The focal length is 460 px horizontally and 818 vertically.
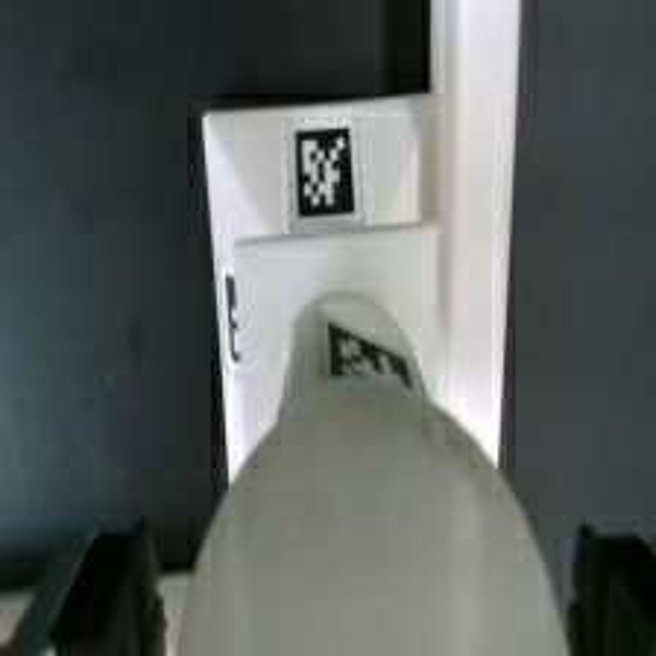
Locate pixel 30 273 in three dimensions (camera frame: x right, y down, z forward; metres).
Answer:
(-0.118, -0.011, 0.181)

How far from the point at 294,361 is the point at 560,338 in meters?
0.151

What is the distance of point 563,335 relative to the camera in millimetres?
208

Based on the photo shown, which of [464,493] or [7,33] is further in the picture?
[7,33]

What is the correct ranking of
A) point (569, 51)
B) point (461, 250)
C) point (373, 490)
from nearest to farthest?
point (373, 490) → point (461, 250) → point (569, 51)

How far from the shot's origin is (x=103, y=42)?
0.169 meters

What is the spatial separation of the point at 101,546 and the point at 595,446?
0.217 meters

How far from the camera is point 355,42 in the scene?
0.581ft

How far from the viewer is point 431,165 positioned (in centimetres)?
17.5

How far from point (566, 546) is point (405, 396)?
200 mm

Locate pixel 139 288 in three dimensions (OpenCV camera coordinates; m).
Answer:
(-0.078, -0.008, 0.186)

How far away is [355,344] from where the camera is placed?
0.359ft

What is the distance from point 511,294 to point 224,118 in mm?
127

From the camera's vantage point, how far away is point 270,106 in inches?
7.01

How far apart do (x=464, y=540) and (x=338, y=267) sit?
0.235 ft

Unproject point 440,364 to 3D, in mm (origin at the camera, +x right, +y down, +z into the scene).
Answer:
(42, 9, 180)

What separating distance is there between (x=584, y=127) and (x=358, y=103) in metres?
0.096

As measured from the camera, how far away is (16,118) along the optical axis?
6.70 inches

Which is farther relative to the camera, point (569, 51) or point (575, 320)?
point (575, 320)

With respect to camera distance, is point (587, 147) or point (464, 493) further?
point (587, 147)

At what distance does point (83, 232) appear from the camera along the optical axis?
180mm

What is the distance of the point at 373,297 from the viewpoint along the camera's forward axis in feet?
0.420

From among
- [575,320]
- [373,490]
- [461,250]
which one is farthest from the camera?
[575,320]
